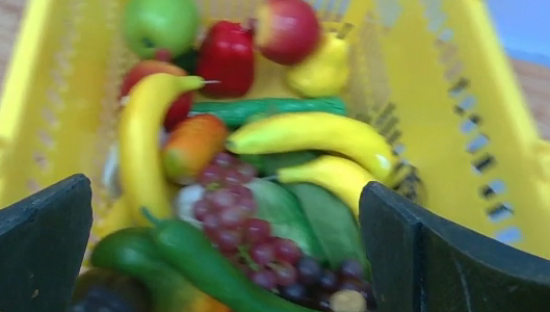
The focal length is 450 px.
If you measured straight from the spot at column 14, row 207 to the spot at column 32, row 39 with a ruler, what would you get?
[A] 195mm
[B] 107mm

[A]

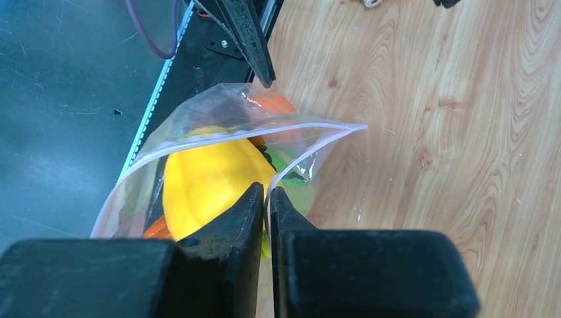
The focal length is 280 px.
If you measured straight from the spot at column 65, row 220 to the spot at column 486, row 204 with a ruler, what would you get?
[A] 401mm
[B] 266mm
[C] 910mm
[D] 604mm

[D]

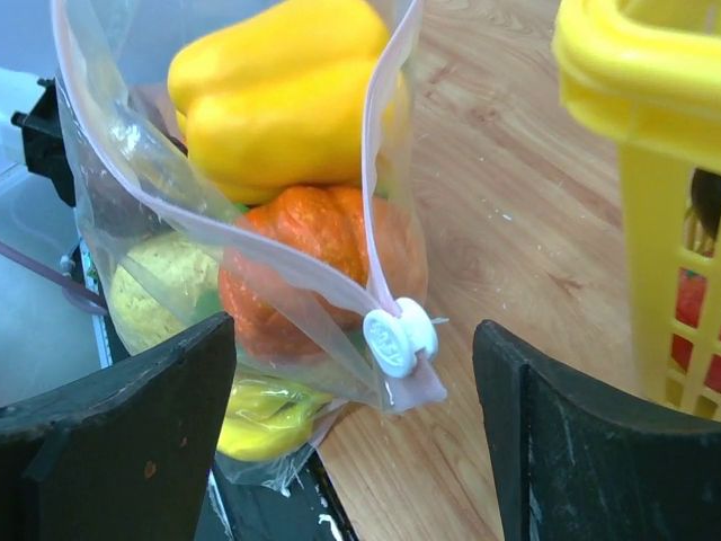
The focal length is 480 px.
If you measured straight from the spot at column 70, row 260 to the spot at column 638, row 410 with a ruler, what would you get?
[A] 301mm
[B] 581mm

[B]

